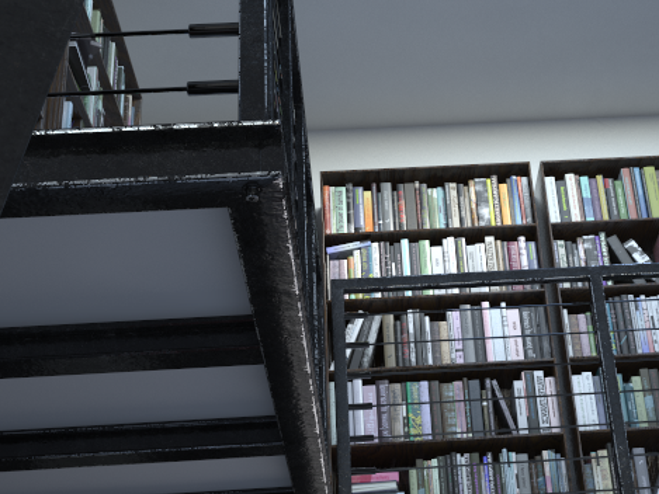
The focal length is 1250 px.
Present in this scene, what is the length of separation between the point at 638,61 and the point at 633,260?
0.85m

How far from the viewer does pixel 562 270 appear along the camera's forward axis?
13.4 feet

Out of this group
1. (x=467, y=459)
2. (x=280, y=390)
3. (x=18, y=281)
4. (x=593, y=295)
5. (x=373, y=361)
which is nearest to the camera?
(x=18, y=281)

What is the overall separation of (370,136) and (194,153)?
12.3ft

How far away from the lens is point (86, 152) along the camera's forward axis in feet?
5.74

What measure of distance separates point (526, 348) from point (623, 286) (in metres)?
0.46

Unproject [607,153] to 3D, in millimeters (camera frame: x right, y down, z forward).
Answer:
(1216, -407, 5361)

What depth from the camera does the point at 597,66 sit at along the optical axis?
5091 millimetres

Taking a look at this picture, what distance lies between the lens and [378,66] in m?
5.05

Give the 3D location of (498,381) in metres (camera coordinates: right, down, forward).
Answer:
(0.65, 0.52, 4.80)

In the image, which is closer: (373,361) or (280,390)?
(280,390)

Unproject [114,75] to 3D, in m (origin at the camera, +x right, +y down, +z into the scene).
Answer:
(-0.71, -0.57, 4.14)

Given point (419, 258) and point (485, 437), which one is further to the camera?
point (419, 258)

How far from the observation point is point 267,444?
8.92ft

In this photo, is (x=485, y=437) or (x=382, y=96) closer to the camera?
(x=485, y=437)

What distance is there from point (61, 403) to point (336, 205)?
2482 millimetres

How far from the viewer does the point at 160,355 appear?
7.40ft

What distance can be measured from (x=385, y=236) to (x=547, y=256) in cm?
66

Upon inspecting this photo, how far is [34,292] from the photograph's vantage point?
216 cm

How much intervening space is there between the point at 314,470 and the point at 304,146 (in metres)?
0.78

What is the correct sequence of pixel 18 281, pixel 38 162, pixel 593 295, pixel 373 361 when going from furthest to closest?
pixel 373 361 → pixel 593 295 → pixel 18 281 → pixel 38 162

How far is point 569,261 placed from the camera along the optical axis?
483 cm

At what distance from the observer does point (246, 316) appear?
2269mm
